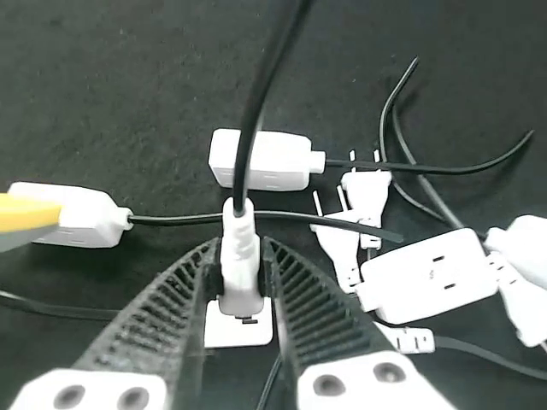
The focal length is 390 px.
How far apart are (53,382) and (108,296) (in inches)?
4.83

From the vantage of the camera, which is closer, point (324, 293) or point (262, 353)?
point (324, 293)

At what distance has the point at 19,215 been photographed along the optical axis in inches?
5.21

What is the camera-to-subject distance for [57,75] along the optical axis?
26.4cm

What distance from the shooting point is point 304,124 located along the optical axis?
0.744 ft

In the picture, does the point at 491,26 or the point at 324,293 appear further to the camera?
the point at 491,26

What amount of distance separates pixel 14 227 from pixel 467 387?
182mm

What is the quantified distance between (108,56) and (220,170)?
0.477ft

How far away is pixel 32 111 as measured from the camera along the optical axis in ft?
0.824

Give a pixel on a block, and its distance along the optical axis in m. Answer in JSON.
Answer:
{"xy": [238, 331], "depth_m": 0.165}

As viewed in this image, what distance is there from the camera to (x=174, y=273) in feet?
0.372

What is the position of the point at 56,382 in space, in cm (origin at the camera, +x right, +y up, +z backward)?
(-4.0, -3.4, -7.3)

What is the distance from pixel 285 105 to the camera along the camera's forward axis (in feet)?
0.769

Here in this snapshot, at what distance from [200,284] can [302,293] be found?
0.094 feet

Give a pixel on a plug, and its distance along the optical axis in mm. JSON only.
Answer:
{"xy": [238, 277], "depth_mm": 125}

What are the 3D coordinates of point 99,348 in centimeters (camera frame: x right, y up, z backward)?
(-3.7, -3.2, -8.4)

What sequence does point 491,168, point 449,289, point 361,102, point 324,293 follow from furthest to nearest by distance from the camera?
point 361,102, point 491,168, point 449,289, point 324,293

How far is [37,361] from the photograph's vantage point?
0.582 feet

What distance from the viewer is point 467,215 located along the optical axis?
0.194 meters
